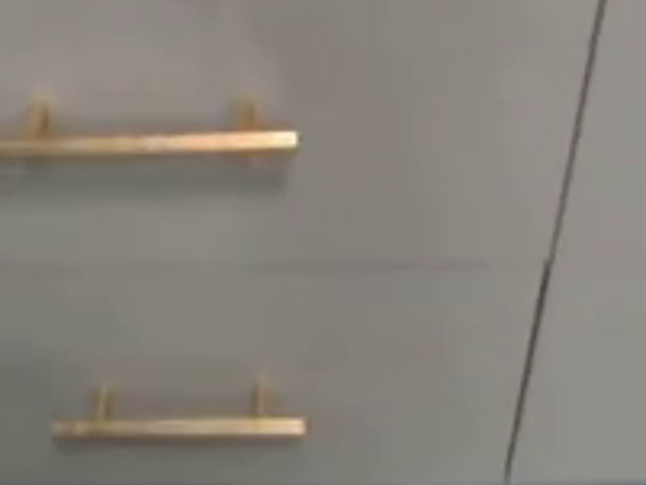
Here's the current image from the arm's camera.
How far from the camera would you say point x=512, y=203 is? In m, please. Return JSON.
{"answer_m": 0.502}
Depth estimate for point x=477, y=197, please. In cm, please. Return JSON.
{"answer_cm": 49.7}
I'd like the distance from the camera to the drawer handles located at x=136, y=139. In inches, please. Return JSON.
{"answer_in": 17.7}
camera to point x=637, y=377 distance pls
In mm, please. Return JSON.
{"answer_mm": 612}
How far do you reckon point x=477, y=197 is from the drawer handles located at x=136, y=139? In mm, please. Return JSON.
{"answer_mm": 161}
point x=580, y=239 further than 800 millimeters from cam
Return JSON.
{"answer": false}
